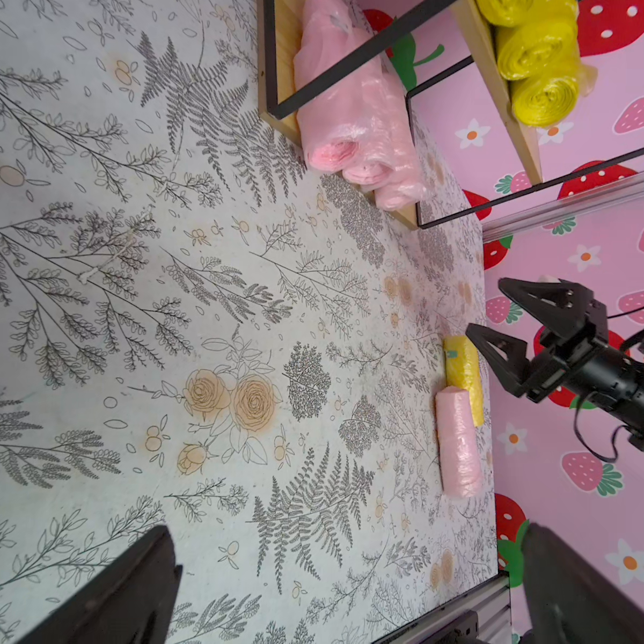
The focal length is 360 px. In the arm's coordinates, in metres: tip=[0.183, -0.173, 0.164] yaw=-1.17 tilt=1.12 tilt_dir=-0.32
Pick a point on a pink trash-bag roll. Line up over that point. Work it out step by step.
Pink trash-bag roll: at (334, 117)
Spot straight below the gripper: (108, 493)
Error right in the picture ≈ 0.098 m
Error up in the picture ≈ 0.266 m
Picture right, in the arm's axes = (cos(yaw), sin(yaw)) = (cos(-1.17), sin(-1.17)) = (0.390, -0.921)
Picture up, in the arm's axes = (-sin(yaw), cos(yaw)) = (0.921, 0.390)
Move = error right * picture right + error up * picture up = 0.098 * (0.390, -0.921) + 0.266 * (0.921, 0.390) = (0.283, 0.013) m
New position = tip + move = (0.183, -0.173) + (0.283, 0.013) = (0.466, -0.160) m
Distance to move = sqrt(0.283^2 + 0.013^2) = 0.283 m
Lined up already (within 0.02 m)? 0.283 >= 0.02, so no
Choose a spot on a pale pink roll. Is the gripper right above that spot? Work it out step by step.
Pale pink roll: at (455, 427)
Spot straight below the gripper: (108, 493)
Error right in the picture ≈ 0.406 m
Error up in the picture ≈ 0.042 m
Picture right, in the arm's axes = (cos(yaw), sin(yaw)) = (cos(-1.17), sin(-1.17)) = (0.390, -0.921)
Picture up, in the arm's axes = (-sin(yaw), cos(yaw)) = (0.921, 0.390)
Move = error right * picture right + error up * picture up = 0.406 * (0.390, -0.921) + 0.042 * (0.921, 0.390) = (0.197, -0.358) m
New position = tip + move = (0.183, -0.173) + (0.197, -0.358) = (0.380, -0.531) m
Distance to move = sqrt(0.197^2 + (-0.358)^2) = 0.409 m
Lined up (within 0.02 m)? 0.409 >= 0.02, so no
